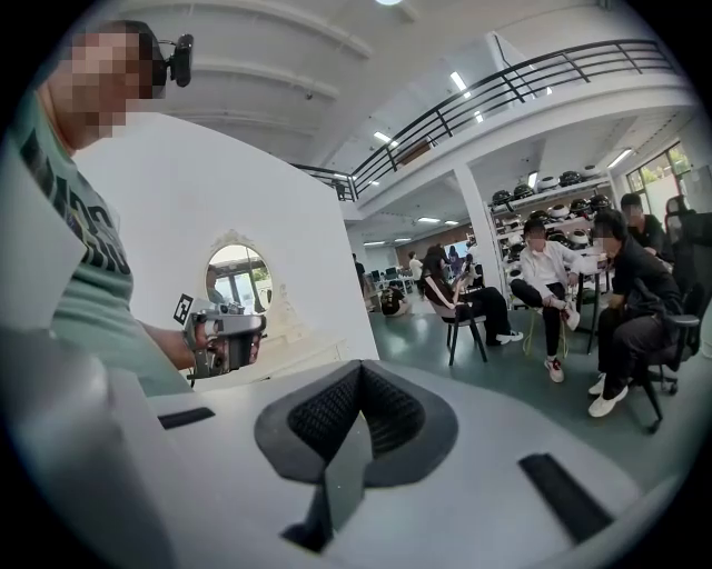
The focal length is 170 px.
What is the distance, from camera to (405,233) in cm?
603.5

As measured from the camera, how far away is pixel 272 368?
73.6 cm

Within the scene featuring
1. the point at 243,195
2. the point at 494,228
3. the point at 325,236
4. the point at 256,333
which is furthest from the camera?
the point at 494,228

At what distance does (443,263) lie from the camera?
150.4 centimetres

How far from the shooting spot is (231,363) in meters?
0.233

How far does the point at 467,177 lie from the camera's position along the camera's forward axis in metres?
2.056

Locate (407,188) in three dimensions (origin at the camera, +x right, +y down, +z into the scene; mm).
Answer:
(906, -1721, 2908)

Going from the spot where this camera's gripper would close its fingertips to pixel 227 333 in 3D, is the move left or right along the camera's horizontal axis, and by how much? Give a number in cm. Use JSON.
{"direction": "left", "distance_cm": 19.9}

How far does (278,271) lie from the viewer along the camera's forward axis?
1185 mm

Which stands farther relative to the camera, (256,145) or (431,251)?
(256,145)

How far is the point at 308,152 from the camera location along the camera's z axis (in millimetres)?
4984

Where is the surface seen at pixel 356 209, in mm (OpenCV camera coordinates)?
(-84, -1762, 4079)

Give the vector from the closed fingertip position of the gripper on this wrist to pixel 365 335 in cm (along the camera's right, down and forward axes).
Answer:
(6.4, 51.7, 155.2)

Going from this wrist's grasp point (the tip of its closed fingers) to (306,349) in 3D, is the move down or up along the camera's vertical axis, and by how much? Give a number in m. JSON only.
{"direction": "down", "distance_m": 0.359}

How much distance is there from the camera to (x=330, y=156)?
16.696ft

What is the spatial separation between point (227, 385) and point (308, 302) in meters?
0.812

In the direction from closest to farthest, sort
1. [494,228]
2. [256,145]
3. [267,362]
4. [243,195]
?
1. [267,362]
2. [243,195]
3. [494,228]
4. [256,145]

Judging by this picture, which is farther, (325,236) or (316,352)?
(325,236)

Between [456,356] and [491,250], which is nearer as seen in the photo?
[456,356]

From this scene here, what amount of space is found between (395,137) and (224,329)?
4202 millimetres

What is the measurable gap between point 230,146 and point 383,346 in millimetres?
2915

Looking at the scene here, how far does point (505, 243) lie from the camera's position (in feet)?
6.879

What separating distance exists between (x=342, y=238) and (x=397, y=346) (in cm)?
163.8

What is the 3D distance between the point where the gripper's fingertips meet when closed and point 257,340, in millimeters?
228

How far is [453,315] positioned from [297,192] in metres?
1.799

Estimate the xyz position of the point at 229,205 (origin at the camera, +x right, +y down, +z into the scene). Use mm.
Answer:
(-956, -545, 999)

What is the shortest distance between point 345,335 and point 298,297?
0.558 m
